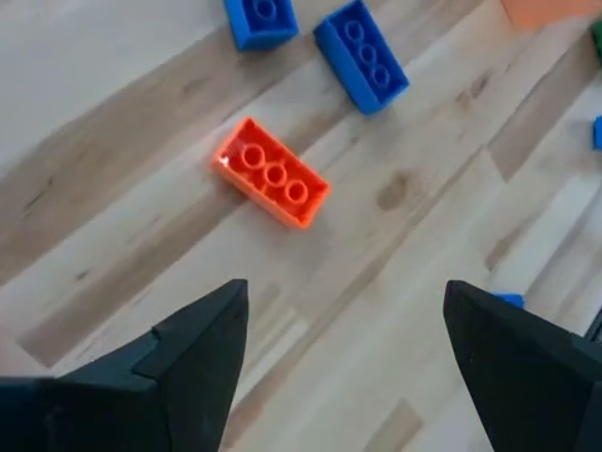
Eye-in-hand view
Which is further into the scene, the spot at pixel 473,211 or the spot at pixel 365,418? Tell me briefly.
The more distant is the spot at pixel 473,211.
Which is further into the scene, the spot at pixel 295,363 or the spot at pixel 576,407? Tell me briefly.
The more distant is the spot at pixel 295,363.
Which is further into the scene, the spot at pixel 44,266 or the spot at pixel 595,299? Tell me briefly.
The more distant is the spot at pixel 595,299.
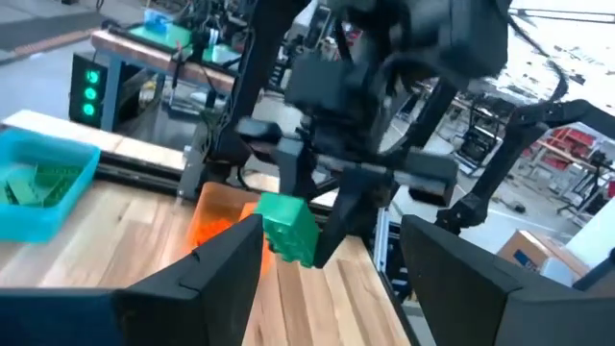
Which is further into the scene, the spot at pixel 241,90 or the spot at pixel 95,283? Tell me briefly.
The more distant is the spot at pixel 241,90.
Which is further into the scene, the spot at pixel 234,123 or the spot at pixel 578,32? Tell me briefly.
The more distant is the spot at pixel 578,32.
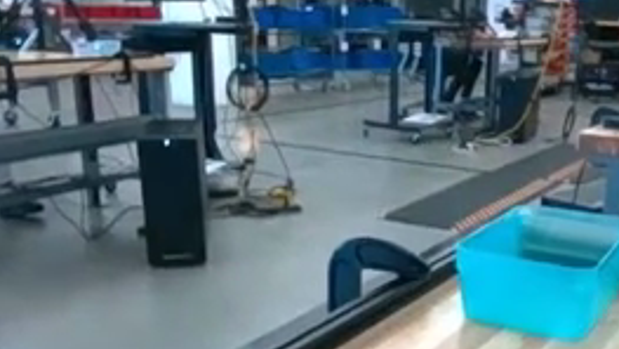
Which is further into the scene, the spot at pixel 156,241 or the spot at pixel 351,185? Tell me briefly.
The more distant is the spot at pixel 351,185.
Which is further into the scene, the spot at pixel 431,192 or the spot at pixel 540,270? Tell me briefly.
The more distant is the spot at pixel 431,192.
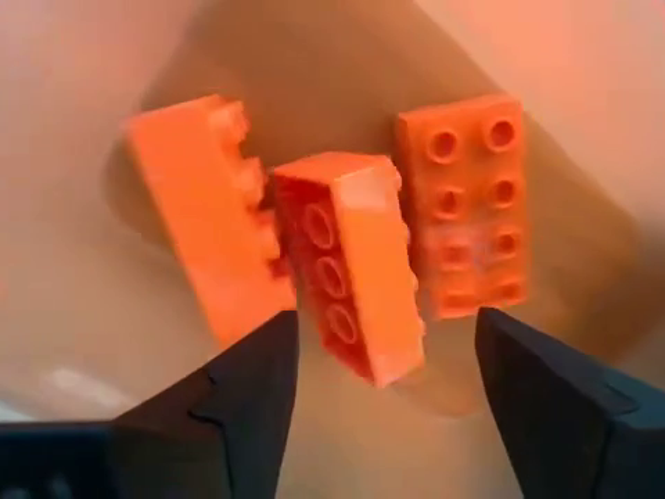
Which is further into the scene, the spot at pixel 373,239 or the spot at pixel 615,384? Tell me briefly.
The more distant is the spot at pixel 373,239.
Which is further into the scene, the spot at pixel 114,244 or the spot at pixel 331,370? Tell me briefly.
The more distant is the spot at pixel 331,370.
